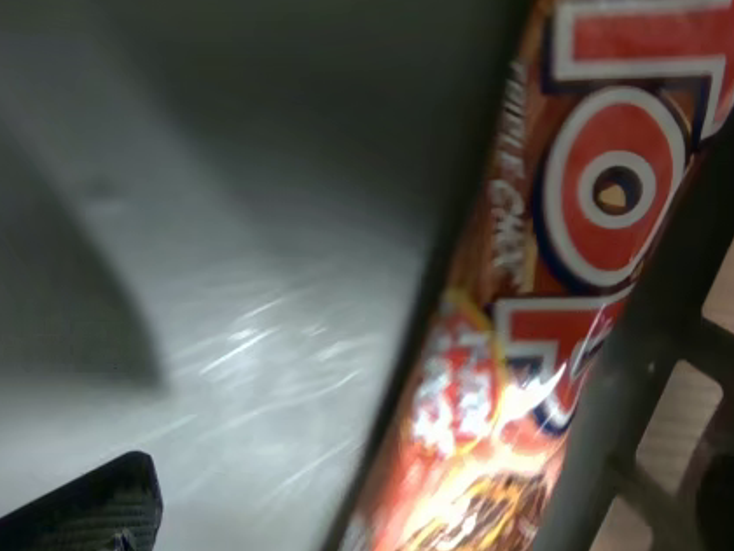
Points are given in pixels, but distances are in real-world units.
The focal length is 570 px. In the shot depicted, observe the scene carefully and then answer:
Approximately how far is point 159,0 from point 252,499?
0.319 feet

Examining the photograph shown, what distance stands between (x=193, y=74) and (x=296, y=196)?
25mm

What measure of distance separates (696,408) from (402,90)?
0.281 feet

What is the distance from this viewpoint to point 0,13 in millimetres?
86

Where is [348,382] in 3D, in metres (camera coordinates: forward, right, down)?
(0.119, -0.004, 0.022)

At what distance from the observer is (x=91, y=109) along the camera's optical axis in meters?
0.093

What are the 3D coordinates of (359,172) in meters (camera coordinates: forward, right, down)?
(0.104, -0.001, -0.019)

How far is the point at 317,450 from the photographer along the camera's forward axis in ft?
0.407

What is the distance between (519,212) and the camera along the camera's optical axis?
9.5 centimetres

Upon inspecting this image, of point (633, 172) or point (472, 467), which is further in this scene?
point (472, 467)

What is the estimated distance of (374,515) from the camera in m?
0.122

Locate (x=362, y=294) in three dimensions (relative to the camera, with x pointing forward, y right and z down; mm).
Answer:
(112, -1, 4)

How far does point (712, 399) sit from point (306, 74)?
0.098m

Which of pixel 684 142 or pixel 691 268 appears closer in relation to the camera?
pixel 684 142

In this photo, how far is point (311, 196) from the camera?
0.341 feet

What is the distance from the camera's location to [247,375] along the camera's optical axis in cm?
11.5

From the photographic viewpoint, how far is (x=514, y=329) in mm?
101

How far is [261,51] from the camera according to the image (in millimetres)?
94

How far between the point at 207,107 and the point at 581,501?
121mm

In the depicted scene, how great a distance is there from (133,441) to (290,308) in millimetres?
41
